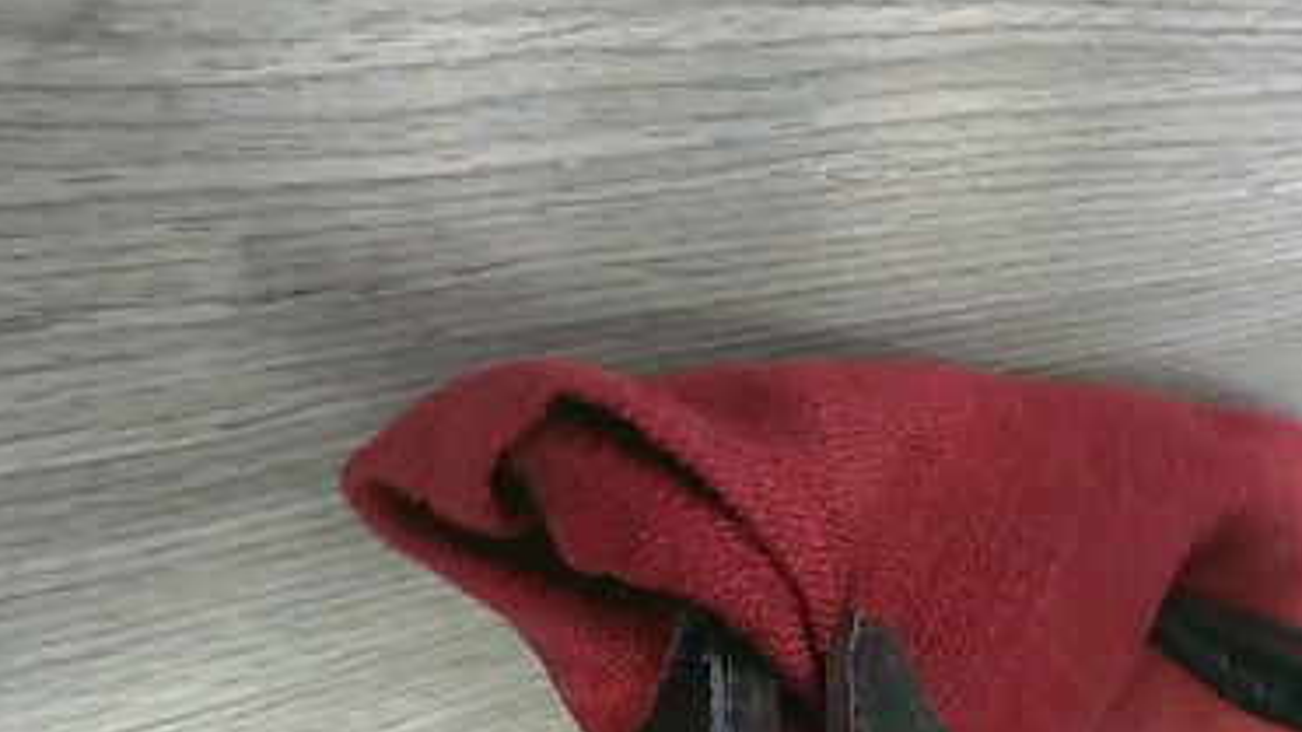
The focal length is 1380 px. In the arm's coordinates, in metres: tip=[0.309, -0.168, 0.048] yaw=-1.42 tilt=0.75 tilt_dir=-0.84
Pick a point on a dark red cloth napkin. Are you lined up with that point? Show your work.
Dark red cloth napkin: at (1016, 520)
Spot straight below the gripper: (622, 503)
Error right in the image: about 0.039 m
Error up in the image: about -0.002 m
Image right, in the arm's axes = (cos(yaw), sin(yaw)) = (cos(-1.42), sin(-1.42)) = (0.150, -0.989)
Image up, in the arm's axes = (-sin(yaw), cos(yaw)) = (0.989, 0.150)
Move = error right * image right + error up * image up = 0.039 * (0.150, -0.989) + (-0.002) * (0.989, 0.150) = (0.004, -0.039) m
Target = tip + move = (0.309, -0.168) + (0.004, -0.039) = (0.313, -0.207) m
Distance to move = sqrt(0.004^2 + (-0.039)^2) = 0.039 m
Lined up (within 0.02 m)? 0.039 >= 0.02, so no
